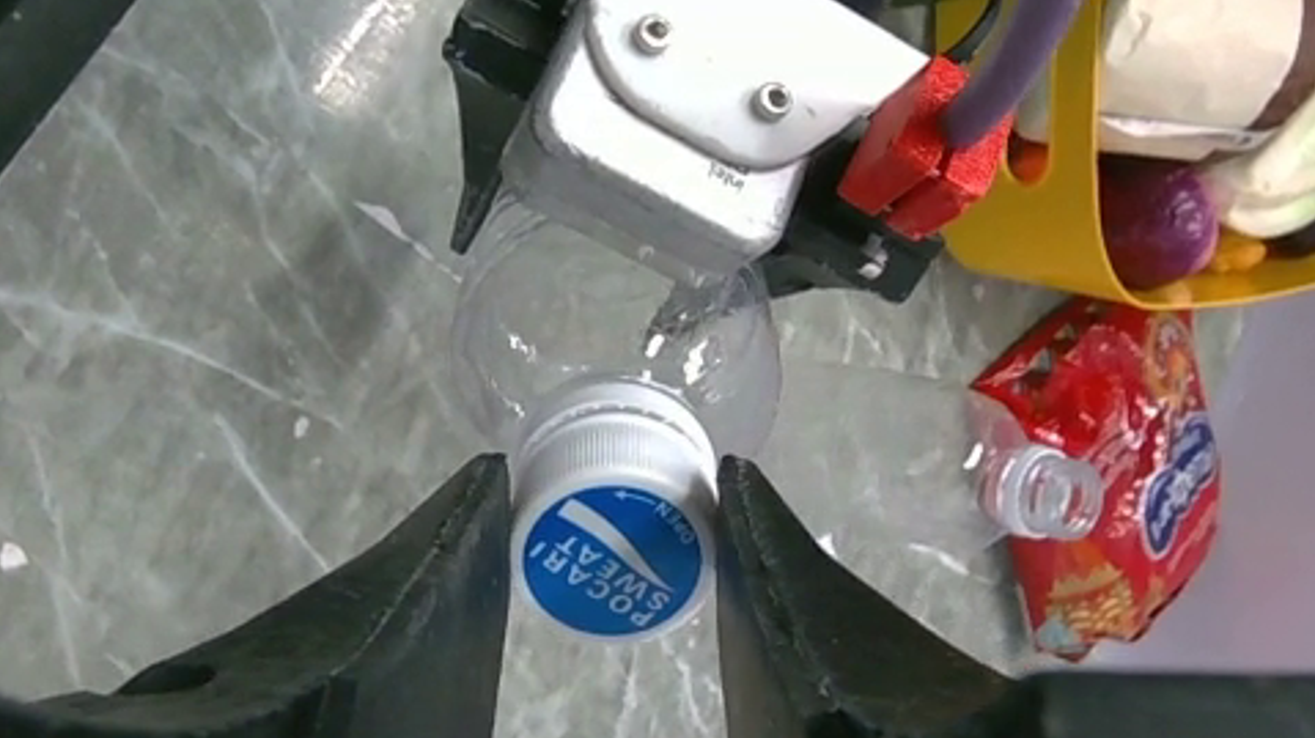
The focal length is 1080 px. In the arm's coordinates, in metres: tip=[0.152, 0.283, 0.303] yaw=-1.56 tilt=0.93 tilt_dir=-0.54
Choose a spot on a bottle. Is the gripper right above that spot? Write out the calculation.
Bottle: at (888, 459)
Going straight down, the gripper lands at: (610, 484)
Error right in the image ≈ 0.212 m
Error up in the image ≈ -0.051 m, ignoring height (the point only appears above the landing spot because of the viewpoint)
Image right, in the arm's axes = (cos(yaw), sin(yaw)) = (cos(-1.56), sin(-1.56)) = (0.011, -1.000)
Image up, in the arm's axes = (-sin(yaw), cos(yaw)) = (1.000, 0.011)
Move = error right × image right + error up × image up = 0.212 × (0.011, -1.000) + (-0.051) × (1.000, 0.011) = (-0.049, -0.213) m
New position = tip + move = (0.152, 0.283) + (-0.049, -0.213) = (0.103, 0.070) m
Length of the move = √((-0.049)² + (-0.213)²) = 0.219 m
Lined up (within 0.02 m)? 0.219 ≥ 0.02, so no
